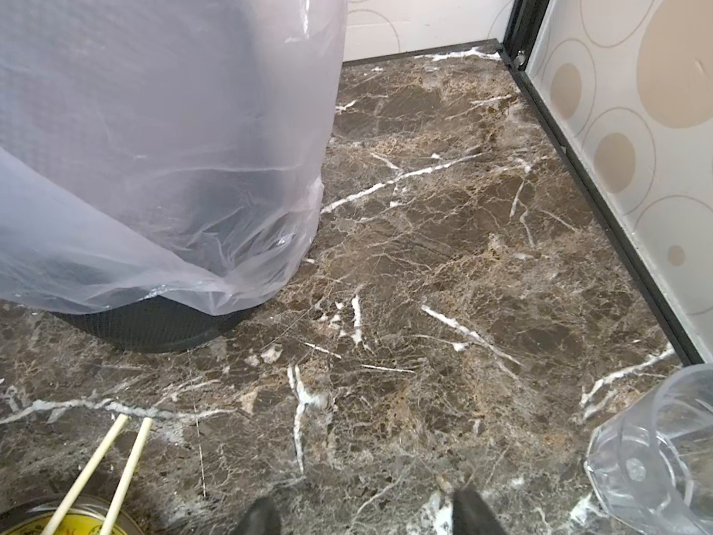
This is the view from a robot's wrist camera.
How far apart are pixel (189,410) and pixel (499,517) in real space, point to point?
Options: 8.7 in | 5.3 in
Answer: 8.7 in
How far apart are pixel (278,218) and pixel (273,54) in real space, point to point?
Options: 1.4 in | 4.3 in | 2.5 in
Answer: 4.3 in
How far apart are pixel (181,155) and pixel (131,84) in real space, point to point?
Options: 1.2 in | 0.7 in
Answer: 1.2 in
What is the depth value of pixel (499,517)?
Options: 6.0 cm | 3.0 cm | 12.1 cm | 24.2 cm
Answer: 24.2 cm
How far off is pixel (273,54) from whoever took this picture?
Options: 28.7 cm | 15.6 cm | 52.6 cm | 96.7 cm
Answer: 15.6 cm
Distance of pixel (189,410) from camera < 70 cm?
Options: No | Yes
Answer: Yes
